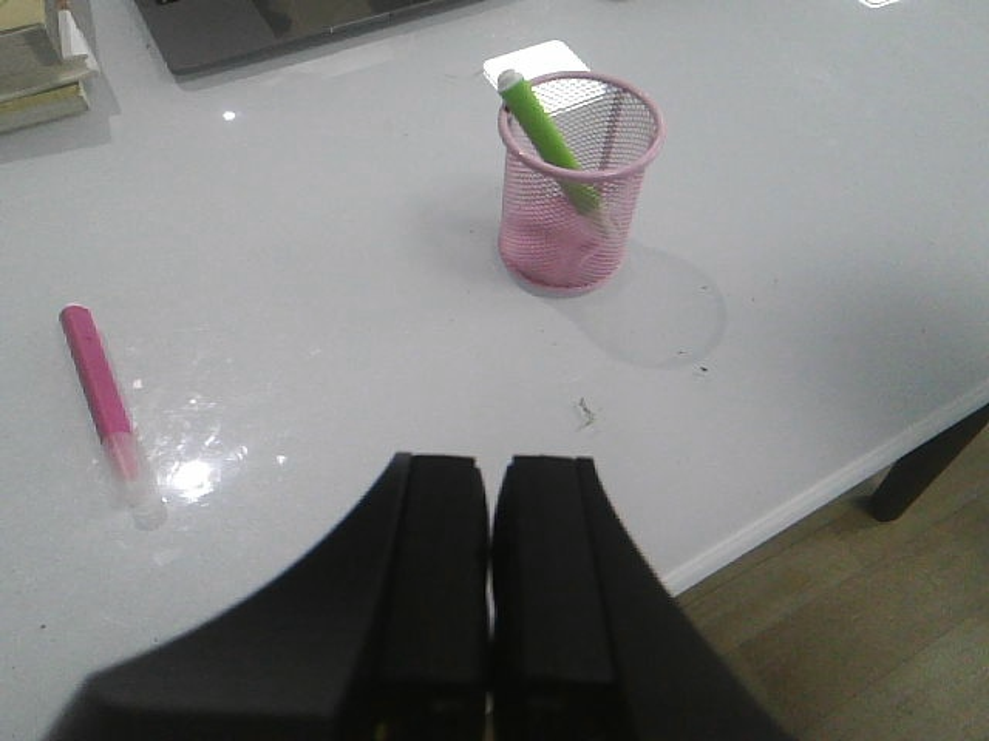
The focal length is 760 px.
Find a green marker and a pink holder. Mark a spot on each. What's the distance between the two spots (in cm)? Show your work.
Green marker: pixel (516, 93), depth ≈ 39.7 cm
Pink holder: pixel (561, 250), depth ≈ 43.5 cm
Gap in the image plane ≈ 8.2 cm
Depth gap = 43.5 - 39.7 = 3.8 cm
Total distance = √(gap in the image plane² + depth gap²) = √(8.2² + 3.8²) = 9.0 cm
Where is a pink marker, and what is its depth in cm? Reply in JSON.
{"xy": [115, 431], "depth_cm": 38.7}
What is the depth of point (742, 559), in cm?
37.5
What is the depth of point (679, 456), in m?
0.400
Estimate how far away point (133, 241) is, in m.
0.479
